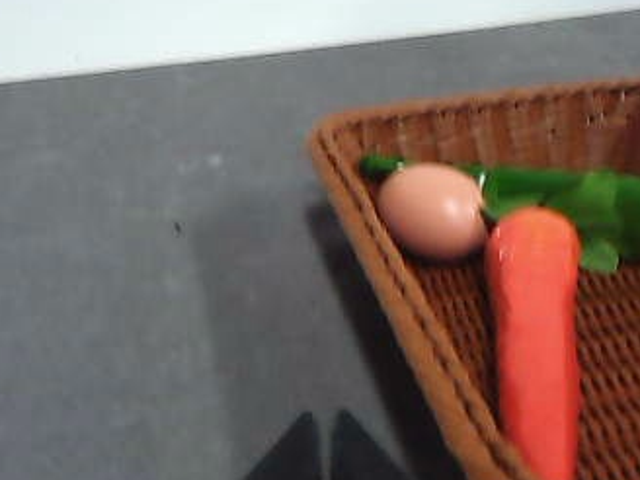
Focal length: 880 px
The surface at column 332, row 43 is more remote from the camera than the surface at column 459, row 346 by 392 millimetres.
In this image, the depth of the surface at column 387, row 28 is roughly 760 millimetres.
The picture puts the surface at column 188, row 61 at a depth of 741 millimetres.
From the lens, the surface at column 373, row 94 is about 652 millimetres away.
